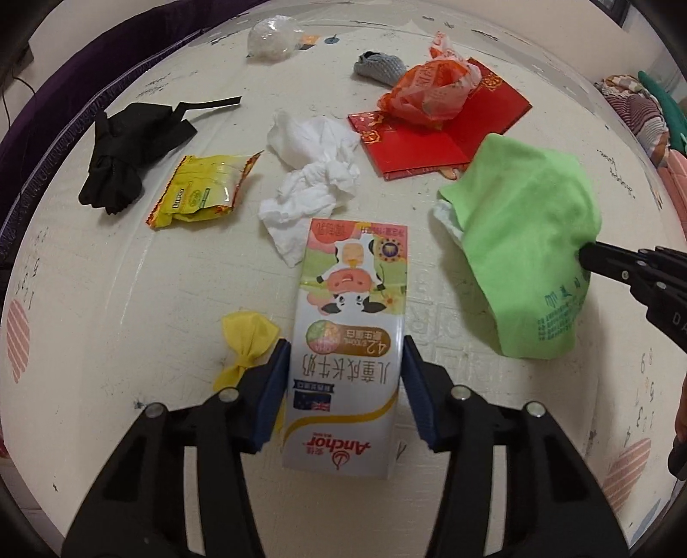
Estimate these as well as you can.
**What's the minimum gripper opening that fits around the milk carton @ (x=342, y=394)? Answer in cm. Number only.**
4.6

**What distance is the green bag @ (x=523, y=202) from the camera at? Answer in cm. Number only.**
13.2

**Which of the small yellow bow @ (x=251, y=334) and the milk carton @ (x=342, y=394) is at the greater distance from the camera?**
small yellow bow

**The milk carton @ (x=342, y=394) and the green bag @ (x=523, y=202): distance? Answer in cm. Number only.**
15.1

